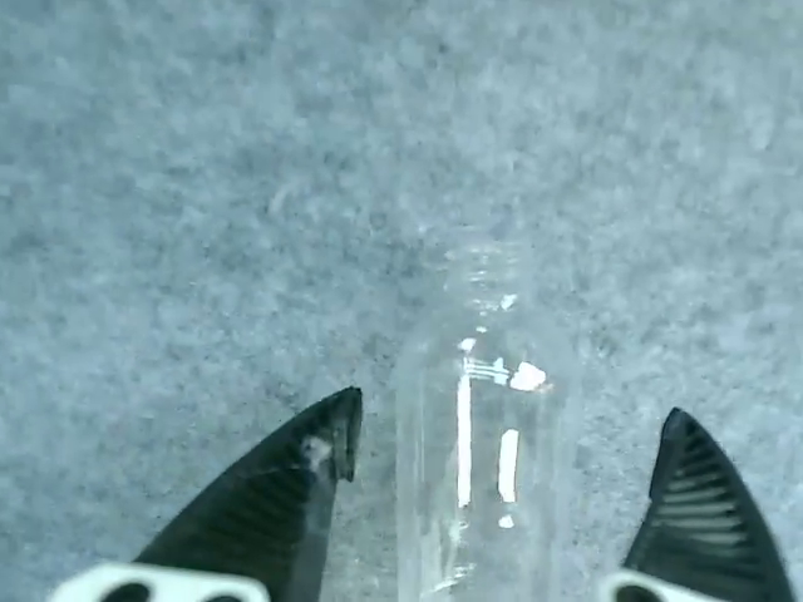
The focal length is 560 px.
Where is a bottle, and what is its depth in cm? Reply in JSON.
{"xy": [486, 373], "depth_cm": 14.7}
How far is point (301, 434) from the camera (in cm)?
10.6
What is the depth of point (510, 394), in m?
0.15
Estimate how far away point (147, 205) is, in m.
0.13
